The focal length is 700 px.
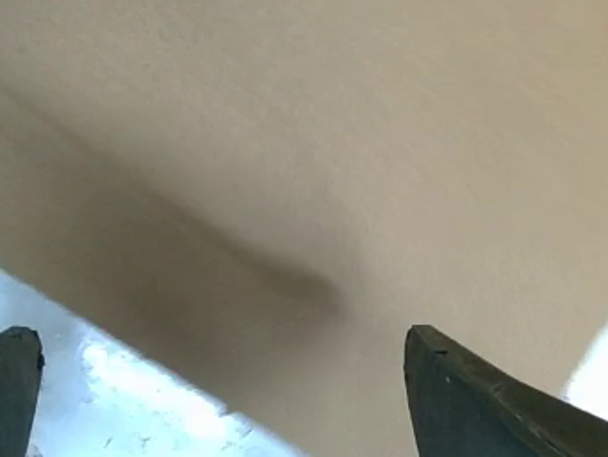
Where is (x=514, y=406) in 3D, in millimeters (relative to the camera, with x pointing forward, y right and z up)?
(98, 29, -24)

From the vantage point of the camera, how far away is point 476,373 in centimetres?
11.3

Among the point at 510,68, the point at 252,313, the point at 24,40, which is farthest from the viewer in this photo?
the point at 510,68

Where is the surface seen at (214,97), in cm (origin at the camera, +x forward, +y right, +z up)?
(15.4, -2.0, 2.9)

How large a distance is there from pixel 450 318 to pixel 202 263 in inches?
2.83

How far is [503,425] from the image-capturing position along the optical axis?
0.09m

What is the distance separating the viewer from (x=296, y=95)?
163mm

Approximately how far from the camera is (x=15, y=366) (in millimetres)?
128

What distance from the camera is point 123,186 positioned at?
14.8cm

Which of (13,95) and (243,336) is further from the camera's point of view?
(243,336)

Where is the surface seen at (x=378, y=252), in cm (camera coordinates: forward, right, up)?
(17.9, 1.9, -0.6)

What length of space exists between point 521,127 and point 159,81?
0.10m

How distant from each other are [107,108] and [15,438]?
0.07 metres

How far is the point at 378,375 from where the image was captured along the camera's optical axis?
0.18 metres

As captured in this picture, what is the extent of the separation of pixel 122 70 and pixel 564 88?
0.399 ft

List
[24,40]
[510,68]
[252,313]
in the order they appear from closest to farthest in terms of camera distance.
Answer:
[24,40], [252,313], [510,68]

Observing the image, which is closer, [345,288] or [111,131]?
[111,131]

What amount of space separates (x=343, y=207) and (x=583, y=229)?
0.08 meters

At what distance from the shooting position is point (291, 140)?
16.3cm

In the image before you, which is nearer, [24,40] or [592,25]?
[24,40]

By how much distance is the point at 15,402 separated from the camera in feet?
0.42

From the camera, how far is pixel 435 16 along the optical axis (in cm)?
17.8

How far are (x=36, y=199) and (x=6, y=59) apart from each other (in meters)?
0.03
